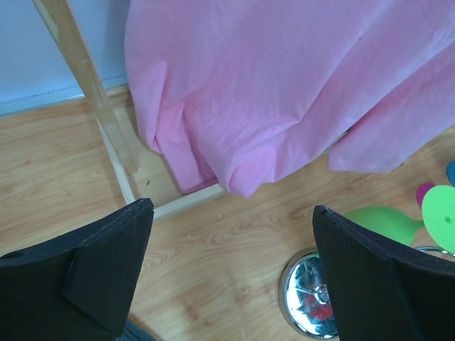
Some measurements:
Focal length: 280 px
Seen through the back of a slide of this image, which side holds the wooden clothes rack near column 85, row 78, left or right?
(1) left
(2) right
(2) right
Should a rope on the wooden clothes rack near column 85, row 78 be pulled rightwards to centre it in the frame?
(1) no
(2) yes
(2) yes
